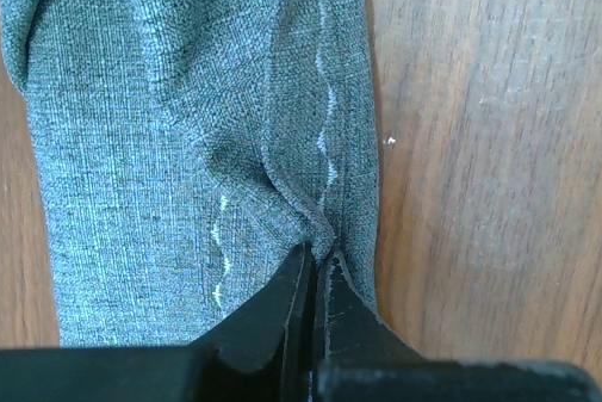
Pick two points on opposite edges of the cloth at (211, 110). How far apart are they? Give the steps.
Actual size ≈ 10.9 cm
Edges: (29, 120), (372, 102)
Size in the image = √((372 - 29)² + (120 - 102)²) = 343 px
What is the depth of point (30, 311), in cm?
18.2
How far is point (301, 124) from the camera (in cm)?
13.4
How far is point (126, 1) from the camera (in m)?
0.140
